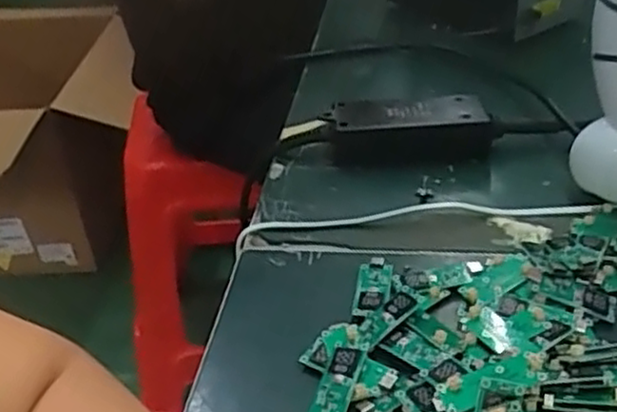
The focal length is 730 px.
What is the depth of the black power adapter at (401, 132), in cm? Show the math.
Edges: (329, 134), (493, 126)
Actual size ≈ 12.4 cm
Size in pixels = √((493 − 329)² + (134 − 126)²) = 164 px
Depth = focal length × actual size ÷ size in pixels = 730 × 12.4 ÷ 164 = 55.2 cm
